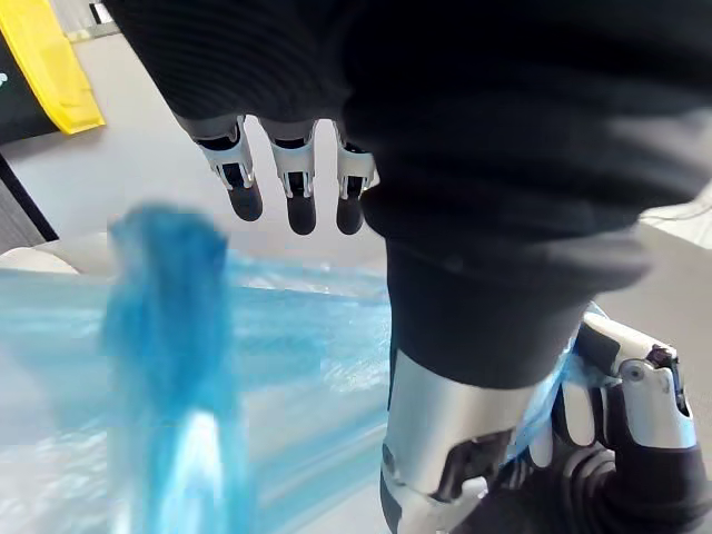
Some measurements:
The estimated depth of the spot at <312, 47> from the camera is 6 cm.
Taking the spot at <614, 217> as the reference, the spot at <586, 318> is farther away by 12 cm.
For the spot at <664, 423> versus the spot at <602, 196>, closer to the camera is the spot at <602, 196>.
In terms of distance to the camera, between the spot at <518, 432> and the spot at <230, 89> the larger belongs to the spot at <518, 432>.
